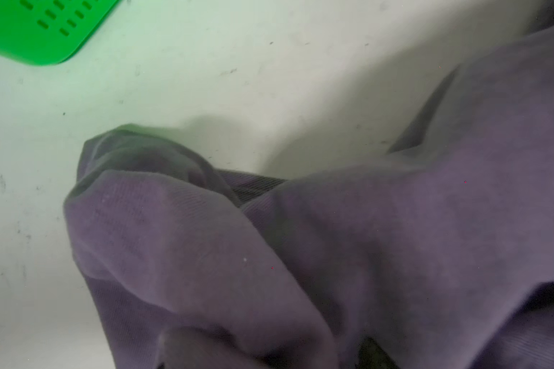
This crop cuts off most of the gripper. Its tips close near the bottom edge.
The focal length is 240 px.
Q: Question for the scene: gripper goes 7 inches ahead in its facing direction — is the green plastic basket near (x=35, y=32) still beyond it?
A: No.
Q: How much should the hand move in the plane at right angles to the fingers to point right at the cloth near (x=450, y=247)?
A: Right: 2.4 inches, up: 1.6 inches.
Q: Test item: indicate whether the green plastic basket near (x=35, y=32) is located left or right of the gripper.
A: Left.
Q: Please tell me how far I should go up or down in the gripper's frame to center on the green plastic basket near (x=35, y=32).
A: Up: 4.4 inches.
